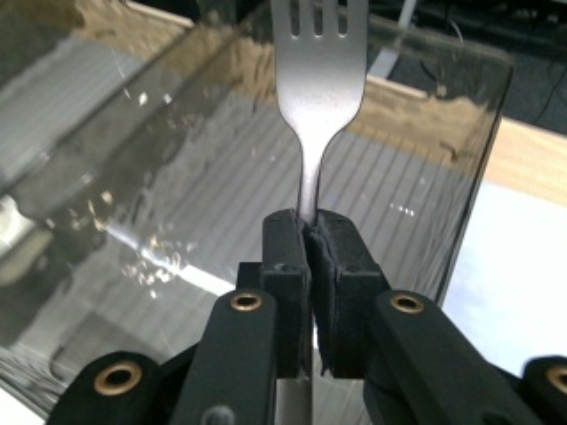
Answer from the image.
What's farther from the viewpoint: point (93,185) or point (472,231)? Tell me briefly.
As for point (93,185) and point (472,231), the farther away is point (472,231).
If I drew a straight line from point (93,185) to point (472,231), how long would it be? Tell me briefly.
Measured point to point, point (93,185) and point (472,231) are 0.219 m apart.
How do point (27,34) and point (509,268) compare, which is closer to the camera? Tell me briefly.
Of the two, point (27,34) and point (509,268), the one nearest the camera is point (509,268).
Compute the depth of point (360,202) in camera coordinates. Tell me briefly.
Point (360,202) has a depth from the camera of 0.254 m.
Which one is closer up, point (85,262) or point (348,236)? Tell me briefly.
Point (85,262) and point (348,236) differ in depth, and the closer of them is point (348,236).
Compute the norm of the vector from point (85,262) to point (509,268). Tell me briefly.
From point (85,262) to point (509,268) it is 0.237 m.
